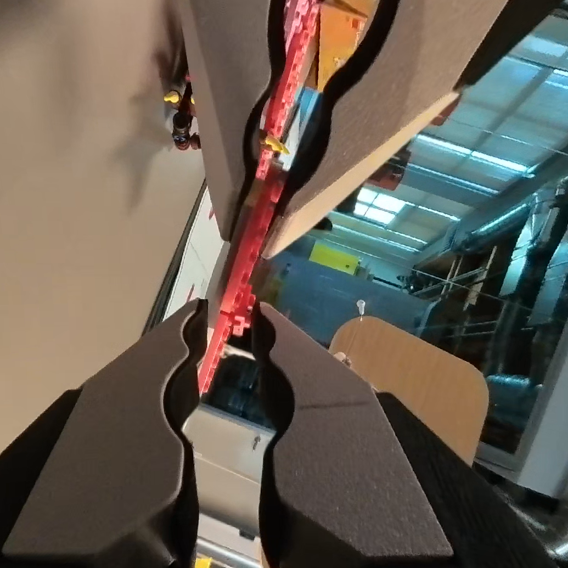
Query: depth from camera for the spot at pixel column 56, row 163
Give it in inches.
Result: I'd estimate 5.4in.
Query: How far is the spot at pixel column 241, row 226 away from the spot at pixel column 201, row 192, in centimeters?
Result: 19.0cm or so.
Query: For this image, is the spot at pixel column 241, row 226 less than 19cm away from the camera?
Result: yes
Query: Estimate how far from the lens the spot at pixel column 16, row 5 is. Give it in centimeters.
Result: Maybe 10.7cm.
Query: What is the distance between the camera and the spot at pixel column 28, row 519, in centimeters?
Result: The camera is 6.0cm from the spot at pixel column 28, row 519.
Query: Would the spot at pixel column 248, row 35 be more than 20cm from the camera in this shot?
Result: no
